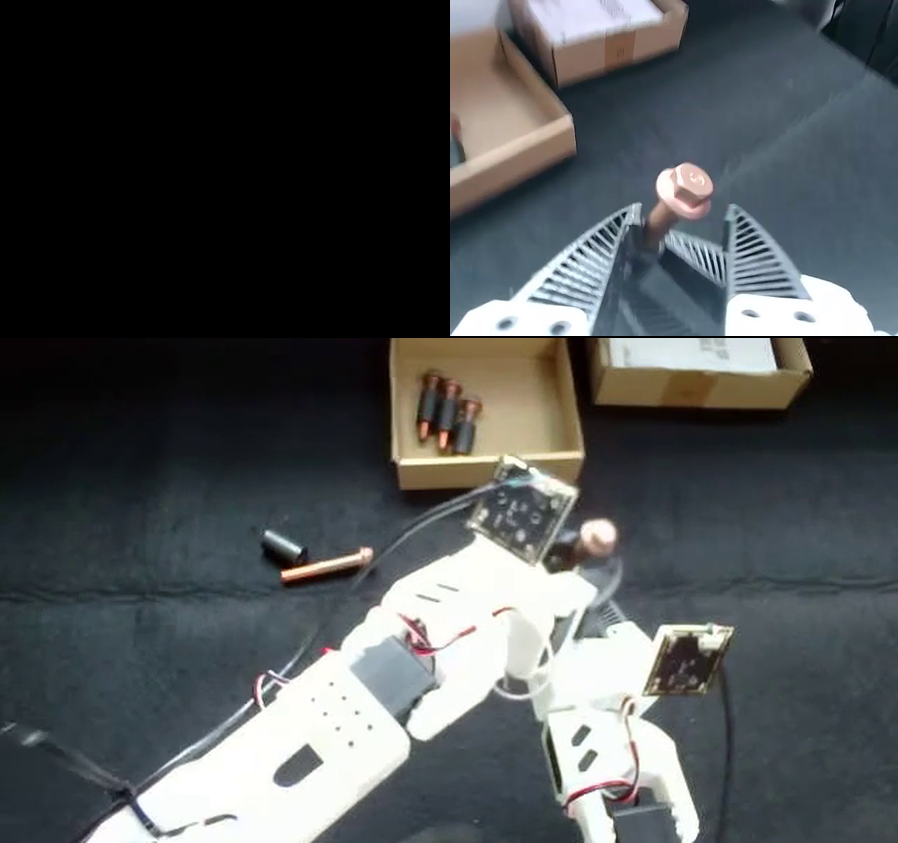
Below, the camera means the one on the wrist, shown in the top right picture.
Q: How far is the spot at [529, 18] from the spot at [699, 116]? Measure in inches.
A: 7.9
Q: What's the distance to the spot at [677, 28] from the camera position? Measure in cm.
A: 38.8
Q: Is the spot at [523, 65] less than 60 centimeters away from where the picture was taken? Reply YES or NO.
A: YES
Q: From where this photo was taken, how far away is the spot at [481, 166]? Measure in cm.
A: 23.0
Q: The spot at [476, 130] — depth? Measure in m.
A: 0.273
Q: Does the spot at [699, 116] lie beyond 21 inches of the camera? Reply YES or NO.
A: NO
